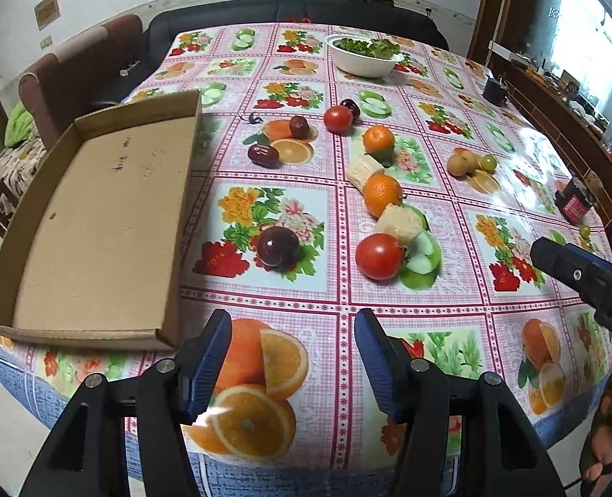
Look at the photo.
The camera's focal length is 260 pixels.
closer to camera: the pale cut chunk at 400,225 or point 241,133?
pale cut chunk at 400,225
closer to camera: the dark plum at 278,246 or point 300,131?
dark plum at 278,246
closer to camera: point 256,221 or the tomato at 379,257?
tomato at 379,257
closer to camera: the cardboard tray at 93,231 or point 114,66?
cardboard tray at 93,231
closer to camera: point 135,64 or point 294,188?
point 294,188
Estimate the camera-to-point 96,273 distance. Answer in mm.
157
